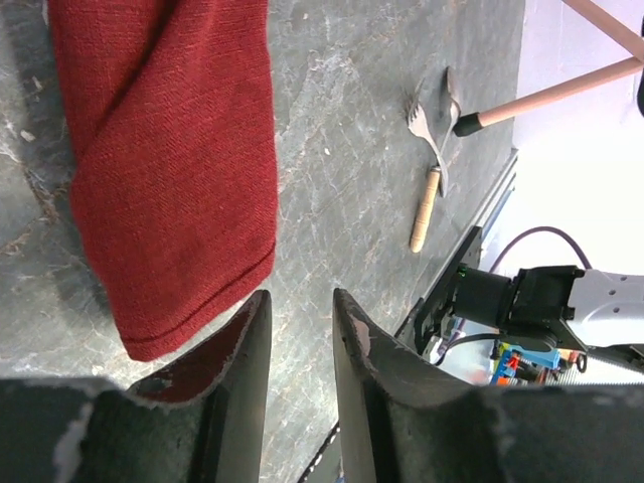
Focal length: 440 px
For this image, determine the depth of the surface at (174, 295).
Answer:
Close to 0.153 m.
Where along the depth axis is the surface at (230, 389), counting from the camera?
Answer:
The depth is 0.068 m.
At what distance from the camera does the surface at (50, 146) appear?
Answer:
I'd say 0.133 m.
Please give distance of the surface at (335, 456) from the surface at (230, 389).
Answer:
Straight line: 0.352 m.
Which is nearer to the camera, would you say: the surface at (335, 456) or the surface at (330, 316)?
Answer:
The nearer one is the surface at (330, 316).
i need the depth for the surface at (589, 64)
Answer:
Roughly 0.594 m from the viewpoint.
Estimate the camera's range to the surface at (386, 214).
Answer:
Somewhere near 0.353 m.
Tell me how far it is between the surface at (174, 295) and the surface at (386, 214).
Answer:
0.229 m or so.
